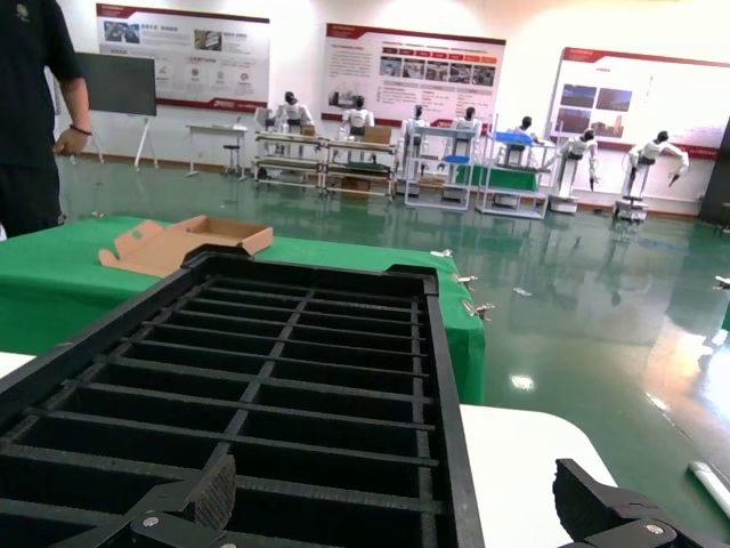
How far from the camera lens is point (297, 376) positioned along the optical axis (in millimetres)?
418

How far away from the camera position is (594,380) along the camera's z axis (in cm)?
232.8

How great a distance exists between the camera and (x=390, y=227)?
5.192 m

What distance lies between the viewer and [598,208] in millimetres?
8213

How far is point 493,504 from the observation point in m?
0.410

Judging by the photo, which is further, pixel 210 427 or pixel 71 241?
pixel 71 241

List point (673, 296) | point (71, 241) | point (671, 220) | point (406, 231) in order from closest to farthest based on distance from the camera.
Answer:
point (71, 241)
point (673, 296)
point (406, 231)
point (671, 220)

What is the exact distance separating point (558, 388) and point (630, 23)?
7.900 metres

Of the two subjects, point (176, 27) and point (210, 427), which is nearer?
point (210, 427)

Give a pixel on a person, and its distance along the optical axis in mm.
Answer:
[29,114], 1480 mm

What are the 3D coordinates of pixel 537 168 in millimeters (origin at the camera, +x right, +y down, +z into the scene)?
(2583, -1648, 6760)

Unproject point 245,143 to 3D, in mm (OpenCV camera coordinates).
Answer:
(-2047, -2248, 7503)

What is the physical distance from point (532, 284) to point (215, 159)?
593.2cm

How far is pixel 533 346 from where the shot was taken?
2.647 m

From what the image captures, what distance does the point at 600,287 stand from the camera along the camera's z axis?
3.911 meters

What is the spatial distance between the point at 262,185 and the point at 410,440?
7046 mm

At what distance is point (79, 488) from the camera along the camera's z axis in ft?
0.919

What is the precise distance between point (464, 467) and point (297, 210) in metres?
5.423
